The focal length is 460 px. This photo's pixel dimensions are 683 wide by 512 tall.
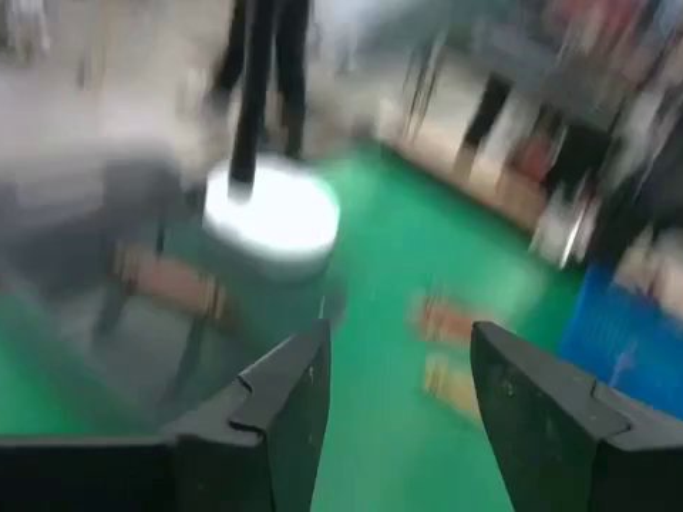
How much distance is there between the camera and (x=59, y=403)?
0.26 meters

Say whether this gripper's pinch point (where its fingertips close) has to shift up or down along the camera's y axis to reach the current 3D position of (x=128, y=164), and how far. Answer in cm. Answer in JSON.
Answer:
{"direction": "up", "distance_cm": 8.3}

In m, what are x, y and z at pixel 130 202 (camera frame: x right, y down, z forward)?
(-0.150, -0.038, 0.334)

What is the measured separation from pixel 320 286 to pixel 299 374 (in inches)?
12.96

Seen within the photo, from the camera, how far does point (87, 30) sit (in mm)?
2811

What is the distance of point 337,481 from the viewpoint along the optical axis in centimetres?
27.4

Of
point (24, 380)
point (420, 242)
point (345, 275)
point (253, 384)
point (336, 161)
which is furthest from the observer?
point (336, 161)

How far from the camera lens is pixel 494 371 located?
0.293 ft

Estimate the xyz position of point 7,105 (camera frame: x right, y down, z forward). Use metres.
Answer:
(-1.401, -0.631, 1.987)

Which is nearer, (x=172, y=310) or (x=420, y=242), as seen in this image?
(x=172, y=310)

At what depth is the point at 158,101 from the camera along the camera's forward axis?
2.44 metres

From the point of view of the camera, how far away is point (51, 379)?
25.4 centimetres

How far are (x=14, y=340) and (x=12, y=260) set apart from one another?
0.174 feet

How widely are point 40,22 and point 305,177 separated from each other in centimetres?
297.7

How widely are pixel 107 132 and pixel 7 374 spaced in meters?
2.08

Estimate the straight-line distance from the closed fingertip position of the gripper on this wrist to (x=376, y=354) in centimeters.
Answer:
26.0

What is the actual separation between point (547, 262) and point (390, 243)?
0.727ft

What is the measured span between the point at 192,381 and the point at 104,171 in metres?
0.15

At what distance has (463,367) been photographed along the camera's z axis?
381 mm

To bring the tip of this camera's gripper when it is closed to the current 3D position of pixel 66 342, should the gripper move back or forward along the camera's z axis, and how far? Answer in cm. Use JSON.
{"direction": "forward", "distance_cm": 9.6}

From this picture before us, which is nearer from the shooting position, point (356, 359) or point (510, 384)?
point (510, 384)

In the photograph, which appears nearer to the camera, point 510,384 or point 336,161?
point 510,384

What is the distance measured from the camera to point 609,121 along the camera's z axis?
77.9 cm

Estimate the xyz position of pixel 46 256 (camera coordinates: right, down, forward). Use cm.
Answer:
(-19.5, 0.1, 31.2)

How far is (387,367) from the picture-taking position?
357 millimetres

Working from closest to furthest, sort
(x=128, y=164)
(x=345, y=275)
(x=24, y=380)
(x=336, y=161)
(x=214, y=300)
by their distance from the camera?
(x=24, y=380) → (x=128, y=164) → (x=214, y=300) → (x=345, y=275) → (x=336, y=161)

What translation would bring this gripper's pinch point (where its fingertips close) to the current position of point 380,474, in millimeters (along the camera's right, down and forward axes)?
(10, 117, 177)
